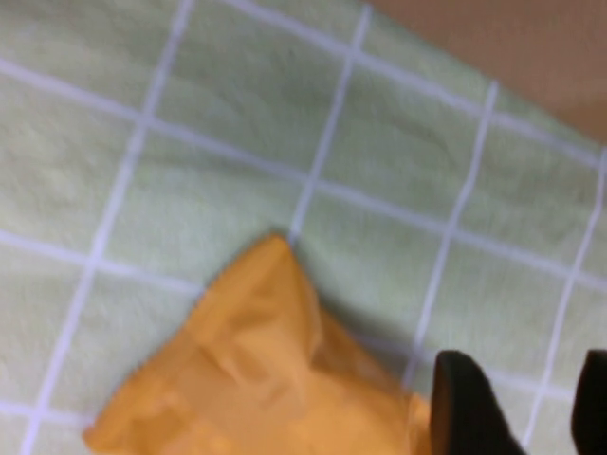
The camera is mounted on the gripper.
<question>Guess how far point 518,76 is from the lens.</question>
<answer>17.8 cm.</answer>
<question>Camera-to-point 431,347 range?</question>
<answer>18.6 cm.</answer>
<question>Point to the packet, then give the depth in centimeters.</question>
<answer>255,379, 15.9 cm</answer>
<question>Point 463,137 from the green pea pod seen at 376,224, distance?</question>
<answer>Not in frame.</answer>
